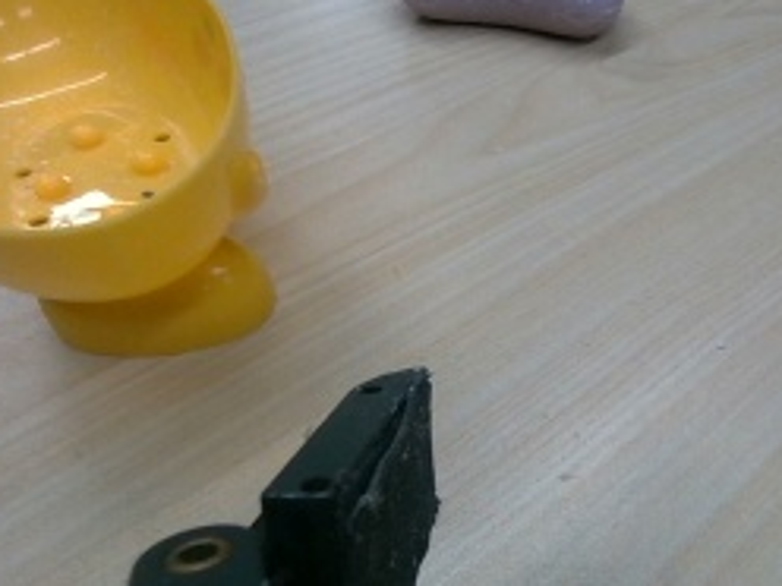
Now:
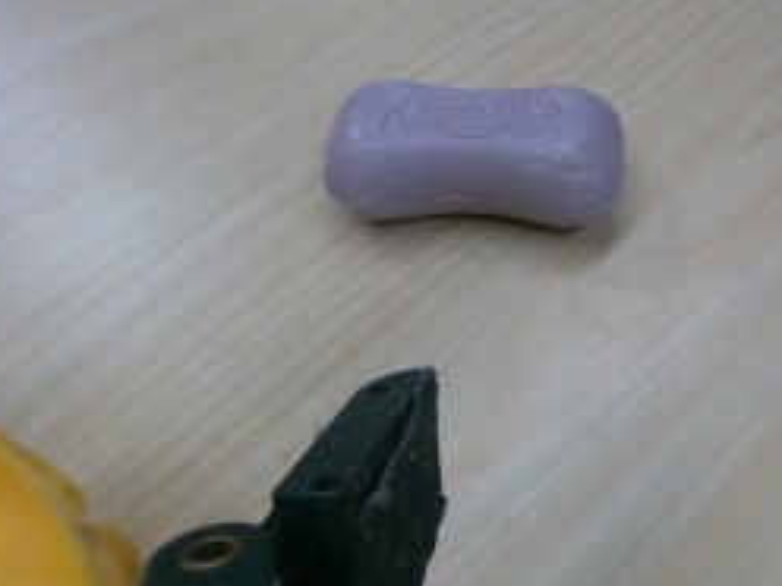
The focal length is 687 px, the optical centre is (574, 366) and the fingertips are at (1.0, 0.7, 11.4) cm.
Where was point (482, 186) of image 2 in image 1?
out of view
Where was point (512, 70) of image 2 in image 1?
out of view
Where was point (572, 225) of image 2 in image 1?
[585, 34]
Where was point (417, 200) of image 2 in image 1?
out of view
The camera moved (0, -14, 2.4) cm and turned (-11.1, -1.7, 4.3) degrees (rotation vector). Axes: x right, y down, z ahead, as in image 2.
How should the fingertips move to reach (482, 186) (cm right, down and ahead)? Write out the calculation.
Same point in image 1: out of view, so can't triangulate
Estimated depth ≈ 20.8 cm
Right of the camera = (x - centre x) × depth / focal length = (482 - 574) × 20.8 / 687 = -2.8 cm
Down from the camera = (y - centre y) × depth / focal length = (186 - 366) × 20.8 / 687 = -5.4 cm
Offset = (right, down, depth) - fingertips = (-2.8, -5.4, 20.8) - (1.0, 0.7, 11.4) = (-3.8, -6.1, 9.4) cm
Between the fingers? no
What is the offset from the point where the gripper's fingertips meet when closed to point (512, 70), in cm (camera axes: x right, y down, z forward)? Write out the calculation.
Same point in image 1: out of view, so can't triangulate
Estimated depth ≈ 26.3 cm
Right of the camera = (x - centre x) × depth / focal length = (512 - 574) × 26.3 / 687 = -2.4 cm
Down from the camera = (y - centre y) × depth / focal length = (70 - 366) × 26.3 / 687 = -11.3 cm
Offset = (right, down, depth) - fingertips = (-2.4, -11.3, 26.3) - (1.0, 0.7, 11.4) = (-3.4, -12.0, 14.9) cm
Between the fingers? no
